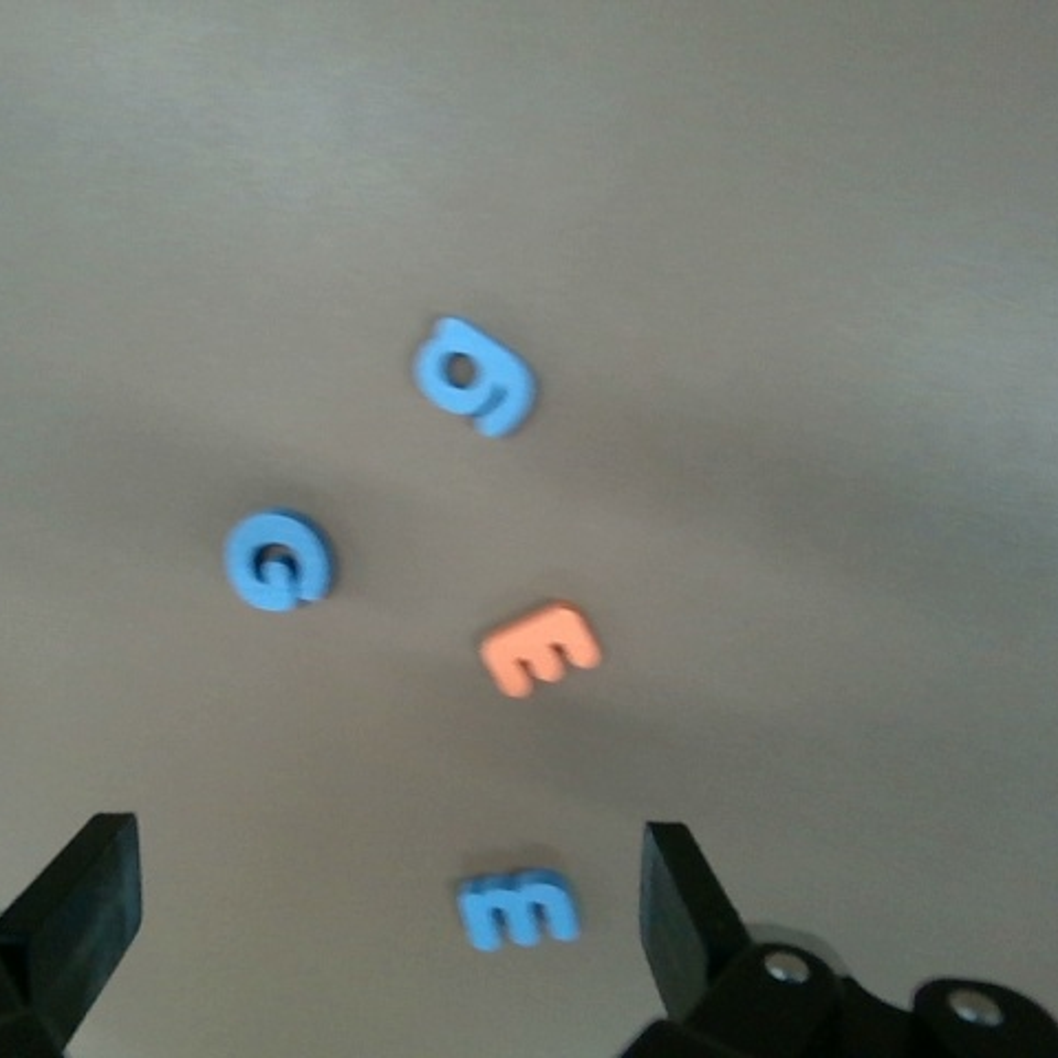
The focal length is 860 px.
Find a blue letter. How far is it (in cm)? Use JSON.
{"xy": [499, 395], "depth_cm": 24.5}
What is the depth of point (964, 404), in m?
0.234
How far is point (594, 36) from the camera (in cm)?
22.2
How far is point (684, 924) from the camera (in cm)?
12.2
